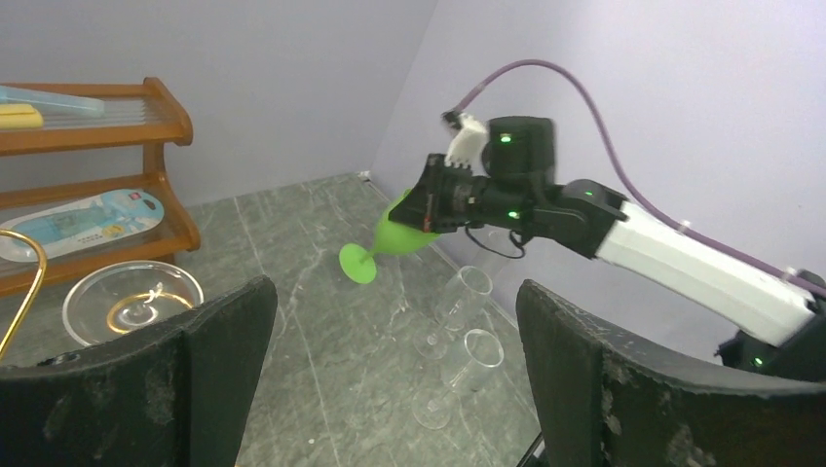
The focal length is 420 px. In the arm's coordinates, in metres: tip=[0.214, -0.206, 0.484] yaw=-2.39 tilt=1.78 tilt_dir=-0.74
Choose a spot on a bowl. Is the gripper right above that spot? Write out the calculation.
Bowl: at (132, 294)
Going straight down, the gripper lands: below the image
Offset right in the image ≈ -0.122 m
Offset up in the image ≈ 0.069 m
Image right, in the arm's axes = (cos(yaw), sin(yaw)) = (cos(-2.39), sin(-2.39)) = (-0.731, -0.683)
Image up, in the arm's axes = (-sin(yaw), cos(yaw)) = (0.683, -0.731)
Move = offset right × image right + offset up × image up = -0.122 × (-0.731, -0.683) + 0.069 × (0.683, -0.731) = (0.136, 0.033) m
New position = tip + move = (0.214, -0.206) + (0.136, 0.033) = (0.350, -0.173) m
Distance to move = √(0.136² + 0.033²) = 0.140 m
Lined up (within 0.02 m)? 0.140 ≥ 0.02, so no
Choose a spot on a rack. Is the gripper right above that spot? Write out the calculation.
Rack: at (144, 121)
Going straight down, the gripper lands: below the image
Offset right in the image ≈ -0.235 m
Offset up in the image ≈ 0.321 m
Image right, in the arm's axes = (cos(yaw), sin(yaw)) = (cos(-2.39), sin(-2.39)) = (-0.731, -0.683)
Image up, in the arm's axes = (-sin(yaw), cos(yaw)) = (0.683, -0.731)
Move = offset right × image right + offset up × image up = -0.235 × (-0.731, -0.683) + 0.321 × (0.683, -0.731) = (0.391, -0.074) m
New position = tip + move = (0.214, -0.206) + (0.391, -0.074) = (0.605, -0.280) m
Distance to move = √(0.391² + (-0.074)²) = 0.398 m
Lined up (within 0.02 m)? 0.398 ≥ 0.02, so no
